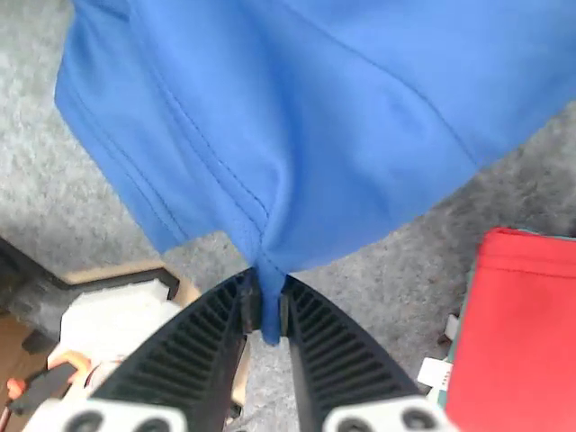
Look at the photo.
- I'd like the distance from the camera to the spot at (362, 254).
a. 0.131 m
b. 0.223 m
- b
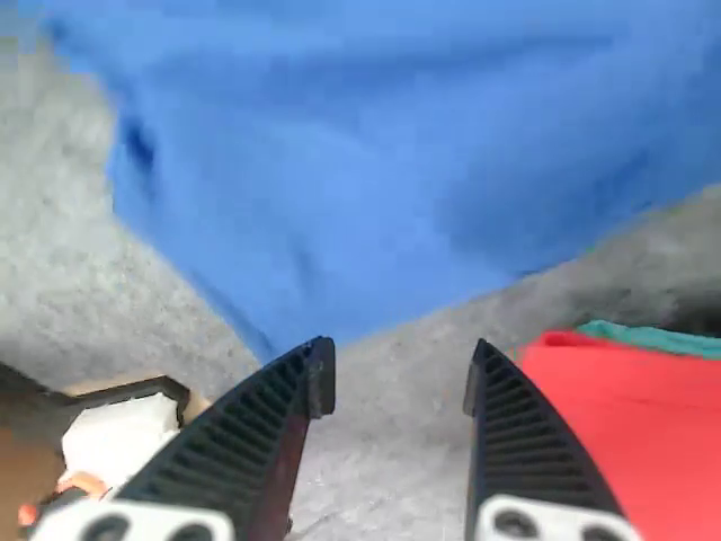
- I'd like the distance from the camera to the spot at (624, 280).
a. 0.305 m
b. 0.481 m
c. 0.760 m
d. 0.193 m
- d
